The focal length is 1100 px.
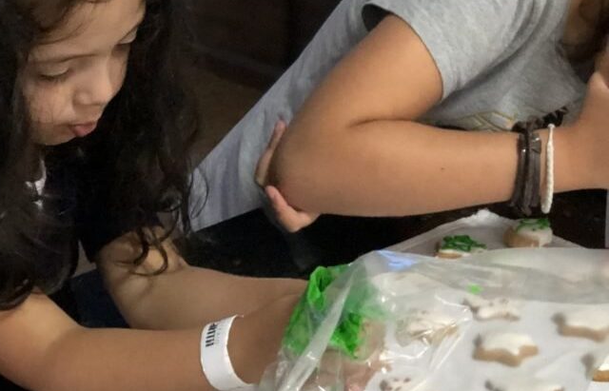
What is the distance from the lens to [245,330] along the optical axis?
0.78 m

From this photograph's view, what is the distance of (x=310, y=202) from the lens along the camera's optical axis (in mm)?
1009

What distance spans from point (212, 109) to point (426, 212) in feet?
6.81

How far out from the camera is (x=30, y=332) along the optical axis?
0.83m

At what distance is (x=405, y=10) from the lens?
0.94 m

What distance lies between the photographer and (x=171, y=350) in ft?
2.65

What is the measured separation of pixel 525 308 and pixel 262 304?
0.27m

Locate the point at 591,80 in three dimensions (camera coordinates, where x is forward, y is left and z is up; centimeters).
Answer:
(94, -25, 10)

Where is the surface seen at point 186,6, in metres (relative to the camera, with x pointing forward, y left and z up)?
(0.94, 0.10, 0.16)

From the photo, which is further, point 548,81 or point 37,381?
point 548,81

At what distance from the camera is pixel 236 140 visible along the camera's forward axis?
1.23m

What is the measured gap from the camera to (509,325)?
2.35 ft

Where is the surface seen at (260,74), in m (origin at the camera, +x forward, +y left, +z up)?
(3.26, 0.13, 0.36)

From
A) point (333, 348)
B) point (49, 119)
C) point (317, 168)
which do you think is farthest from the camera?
point (317, 168)

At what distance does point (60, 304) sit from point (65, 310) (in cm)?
1

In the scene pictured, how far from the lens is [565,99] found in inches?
41.9

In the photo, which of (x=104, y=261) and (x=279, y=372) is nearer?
(x=279, y=372)

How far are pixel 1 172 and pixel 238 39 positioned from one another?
102 inches

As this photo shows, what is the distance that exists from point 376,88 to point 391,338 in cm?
29

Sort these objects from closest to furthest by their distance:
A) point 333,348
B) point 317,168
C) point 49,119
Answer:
point 333,348, point 49,119, point 317,168

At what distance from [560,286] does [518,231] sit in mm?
367

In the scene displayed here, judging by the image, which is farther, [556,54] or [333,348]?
[556,54]

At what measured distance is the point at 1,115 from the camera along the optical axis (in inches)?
30.1
